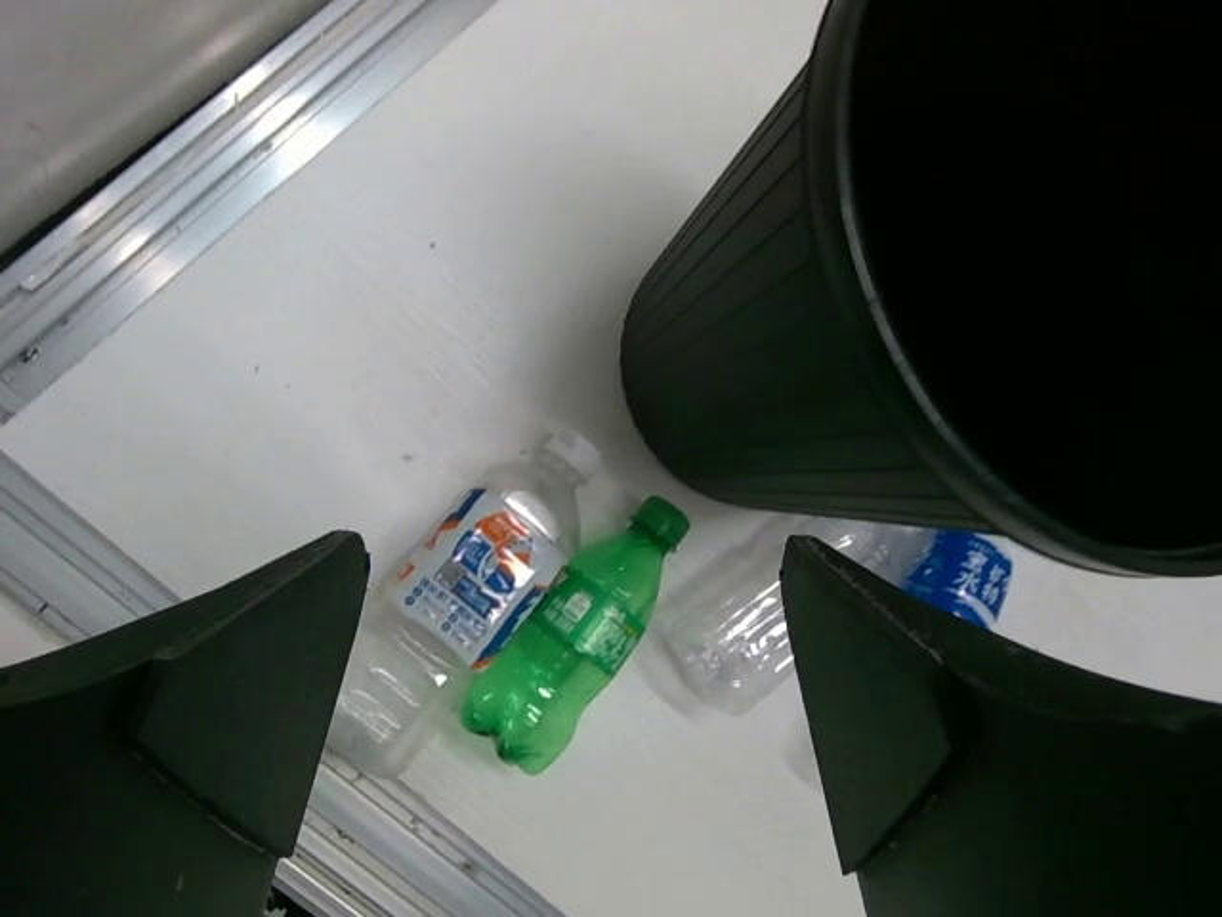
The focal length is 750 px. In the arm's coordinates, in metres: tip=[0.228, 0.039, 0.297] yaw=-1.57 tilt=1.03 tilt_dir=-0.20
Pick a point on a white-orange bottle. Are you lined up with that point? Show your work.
White-orange bottle: pixel (478, 583)
Spot straight below the gripper: (442, 551)
Error right in the image: about 0.017 m
Error up in the image: about -0.015 m
Image right, in the arm's axes = (cos(yaw), sin(yaw)) = (cos(-1.57), sin(-1.57)) = (0.001, -1.000)
Image up, in the arm's axes = (-sin(yaw), cos(yaw)) = (1.000, 0.001)
Move = error right * image right + error up * image up = 0.017 * (0.001, -1.000) + (-0.015) * (1.000, 0.001) = (-0.015, -0.017) m
Goal = tip + move = (0.228, 0.039) + (-0.015, -0.017) = (0.213, 0.022) m
Distance to move = sqrt((-0.015)^2 + (-0.017)^2) = 0.023 m
Lined up (within 0.02 m)? 0.023 >= 0.02, so no
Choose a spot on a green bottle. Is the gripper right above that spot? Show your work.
Green bottle: pixel (573, 640)
Spot straight below the gripper: (442, 551)
Error right in the image: about 0.067 m
Error up in the image: about -0.045 m
Image right, in the arm's axes = (cos(yaw), sin(yaw)) = (cos(-1.57), sin(-1.57)) = (0.001, -1.000)
Image up, in the arm's axes = (-sin(yaw), cos(yaw)) = (1.000, 0.001)
Move = error right * image right + error up * image up = 0.067 * (0.001, -1.000) + (-0.045) * (1.000, 0.001) = (-0.045, -0.067) m
Goal = tip + move = (0.228, 0.039) + (-0.045, -0.067) = (0.183, -0.028) m
Distance to move = sqrt((-0.045)^2 + (-0.067)^2) = 0.081 m
Lined up (within 0.02 m)? 0.081 >= 0.02, so no
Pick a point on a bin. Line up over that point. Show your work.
Bin: pixel (762, 363)
Spot straight below the gripper: (442, 551)
Error right in the image: about 0.099 m
Error up in the image: about 0.069 m
Image right, in the arm's axes = (cos(yaw), sin(yaw)) = (cos(-1.57), sin(-1.57)) = (0.001, -1.000)
Image up, in the arm's axes = (-sin(yaw), cos(yaw)) = (1.000, 0.001)
Move = error right * image right + error up * image up = 0.099 * (0.001, -1.000) + 0.069 * (1.000, 0.001) = (0.069, -0.099) m
Goal = tip + move = (0.228, 0.039) + (0.069, -0.099) = (0.297, -0.060) m
Distance to move = sqrt(0.069^2 + (-0.099)^2) = 0.121 m
Lined up before the move (within 0.02 m)? 0.121 >= 0.02, so no
